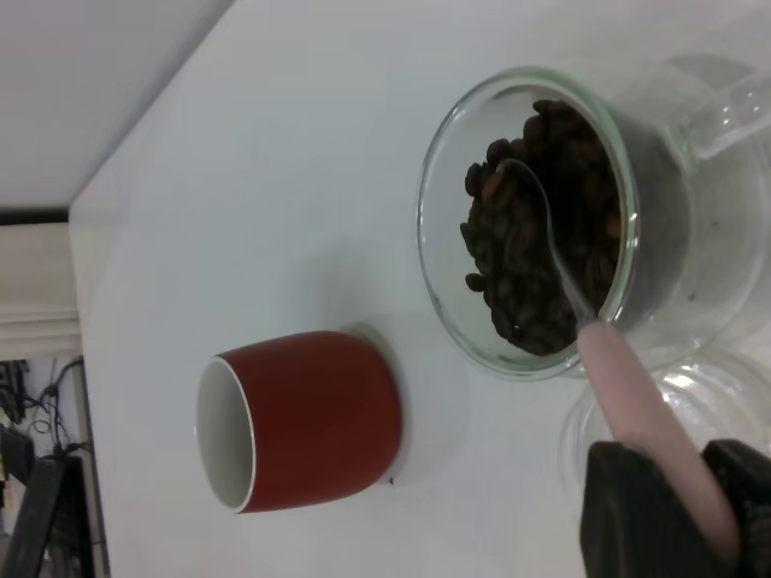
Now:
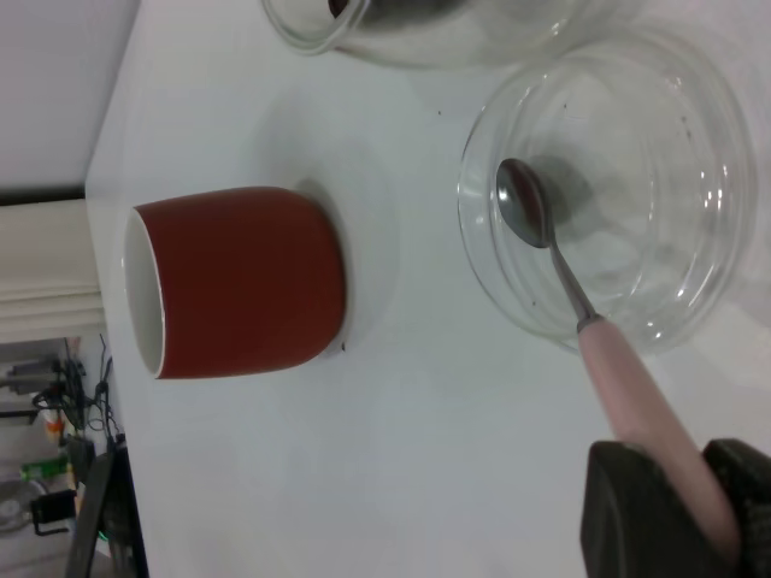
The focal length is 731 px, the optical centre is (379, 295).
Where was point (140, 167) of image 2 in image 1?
[150, 225]
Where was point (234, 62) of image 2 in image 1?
[289, 183]
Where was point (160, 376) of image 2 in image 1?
[241, 511]
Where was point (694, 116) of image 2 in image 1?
out of view
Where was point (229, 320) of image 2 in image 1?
[306, 468]
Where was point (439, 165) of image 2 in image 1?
hidden
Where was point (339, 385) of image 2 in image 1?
[381, 507]
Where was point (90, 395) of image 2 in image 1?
[35, 395]
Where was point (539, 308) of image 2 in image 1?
hidden
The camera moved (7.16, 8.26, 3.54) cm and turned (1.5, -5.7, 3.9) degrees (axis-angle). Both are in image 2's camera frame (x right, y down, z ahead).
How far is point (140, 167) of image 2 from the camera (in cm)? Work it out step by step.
Match in image 1: (150, 225)
Lens distortion: small
Without the rotation = (150, 225) rotated by (-1.5, 5.7, -3.9) degrees = (225, 259)
Disparity in y = 259 - 167 = 92 px
Pixels from centre = 259 - 295 = -36 px
Depth = (focal length · move down - pixels from centre · move ahead) / disparity = (731 · 8.26 - (-36) · 3.54) / 92 = (6038.06 - (-127.44)) / 92 = 6165.5 / 92 = 67.0 cm
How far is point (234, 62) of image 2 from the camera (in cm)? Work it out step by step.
Match in image 1: (289, 183)
Lens distortion: small
Without the rotation = (289, 183) rotated by (-1.5, 5.7, -3.9) degrees = (356, 207)
Disparity in y = 207 - 62 = 145 px
Pixels from centre = 207 - 295 = -88 px
Depth = (focal length · move down - pixels from centre · move ahead) / disparity = (731 · 8.26 - (-88) · 3.54) / 145 = (6038.06 - (-311.52)) / 145 = 6349.58 / 145 = 43.8 cm
